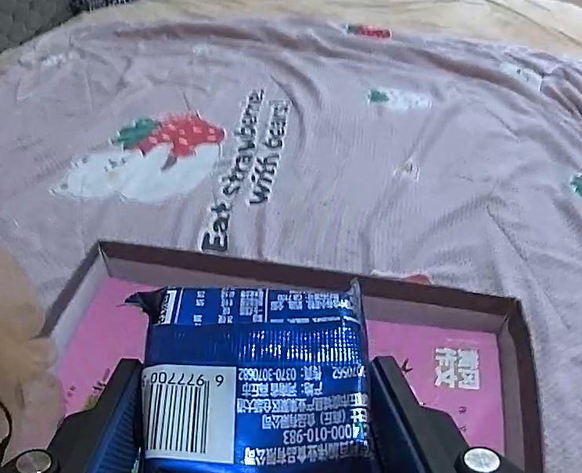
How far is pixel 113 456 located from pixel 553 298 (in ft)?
1.130

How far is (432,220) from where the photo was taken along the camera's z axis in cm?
39.3

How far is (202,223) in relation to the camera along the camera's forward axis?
387mm

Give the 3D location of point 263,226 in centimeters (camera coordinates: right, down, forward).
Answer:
(-2.2, -0.8, 38.5)

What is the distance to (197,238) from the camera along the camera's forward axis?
374mm

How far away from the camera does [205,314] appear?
10.6 centimetres

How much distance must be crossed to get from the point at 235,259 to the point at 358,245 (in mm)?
104

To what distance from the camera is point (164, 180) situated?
42.8cm

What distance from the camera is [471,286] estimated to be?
0.341 metres

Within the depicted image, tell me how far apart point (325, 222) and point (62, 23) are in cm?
97.7

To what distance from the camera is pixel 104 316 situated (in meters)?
0.312

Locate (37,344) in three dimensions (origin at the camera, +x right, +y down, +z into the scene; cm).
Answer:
(-7.8, 3.3, 13.1)

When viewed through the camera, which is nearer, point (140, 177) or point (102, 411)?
point (102, 411)

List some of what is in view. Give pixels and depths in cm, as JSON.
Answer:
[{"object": "pink tray", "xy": [421, 360], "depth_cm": 29.1}, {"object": "blue foil snack packet", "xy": [264, 384], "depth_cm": 9.7}, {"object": "strawberry blanket", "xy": [421, 183], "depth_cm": 42.9}, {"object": "shallow pink cardboard box lid", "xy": [468, 400], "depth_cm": 26.7}]

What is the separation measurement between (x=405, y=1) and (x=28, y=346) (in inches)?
42.59

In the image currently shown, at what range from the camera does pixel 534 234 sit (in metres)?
0.379

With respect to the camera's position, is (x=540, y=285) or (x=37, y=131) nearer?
(x=540, y=285)

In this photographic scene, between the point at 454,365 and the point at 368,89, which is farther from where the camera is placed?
the point at 368,89
